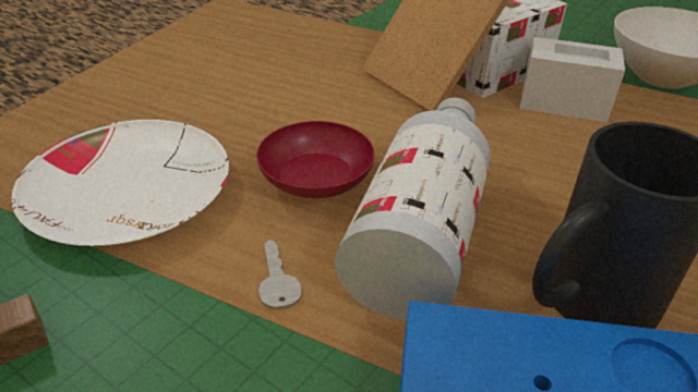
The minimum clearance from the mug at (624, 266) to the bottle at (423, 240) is 0.04 m.
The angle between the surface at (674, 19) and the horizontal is 71 degrees.
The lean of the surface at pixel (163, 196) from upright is 90 degrees.
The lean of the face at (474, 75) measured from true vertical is 0 degrees.
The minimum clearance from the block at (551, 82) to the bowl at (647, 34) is 0.03 m.
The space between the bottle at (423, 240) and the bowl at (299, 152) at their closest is 0.01 m.
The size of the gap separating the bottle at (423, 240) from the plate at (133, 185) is 0.10 m.
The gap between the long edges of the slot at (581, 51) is 0.02 m.
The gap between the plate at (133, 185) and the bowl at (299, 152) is 0.02 m.
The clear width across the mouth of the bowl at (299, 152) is 0.08 m.
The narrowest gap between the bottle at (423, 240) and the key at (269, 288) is 0.03 m.
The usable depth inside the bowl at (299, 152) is 0.02 m.
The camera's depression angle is 39 degrees.
